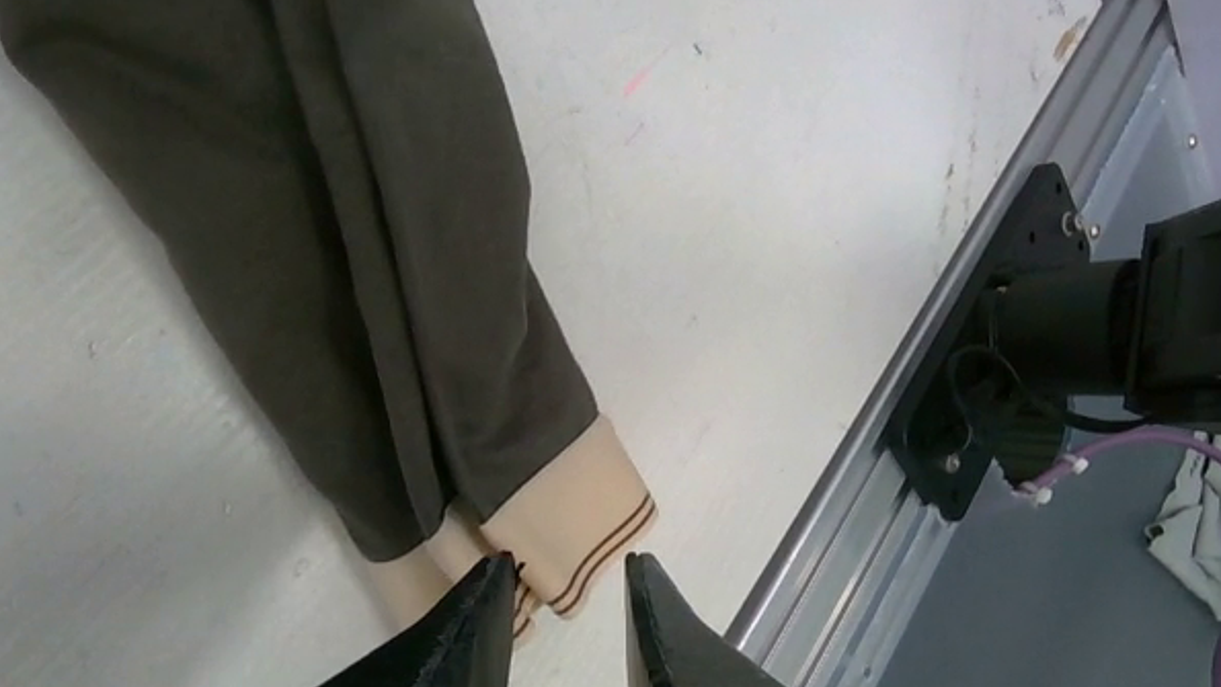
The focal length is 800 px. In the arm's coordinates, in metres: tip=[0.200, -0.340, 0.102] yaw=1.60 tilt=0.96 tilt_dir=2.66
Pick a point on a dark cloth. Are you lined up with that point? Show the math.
Dark cloth: at (286, 97)
Where the gripper would land, going straight down: (441, 522)
Error right in the image: about -0.032 m
Error up in the image: about 0.100 m
Image right, in the arm's axes = (cos(yaw), sin(yaw)) = (cos(1.60), sin(1.60)) = (-0.029, 1.000)
Image up, in the arm's axes = (-sin(yaw), cos(yaw)) = (-1.000, -0.029)
Move = error right * image right + error up * image up = -0.032 * (-0.029, 1.000) + 0.100 * (-1.000, -0.029) = (-0.099, -0.035) m
Target = tip + move = (0.200, -0.340) + (-0.099, -0.035) = (0.101, -0.375) m
Distance to move = sqrt((-0.099)^2 + (-0.035)^2) = 0.105 m
Lined up (within 0.02 m)? 0.105 >= 0.02, so no
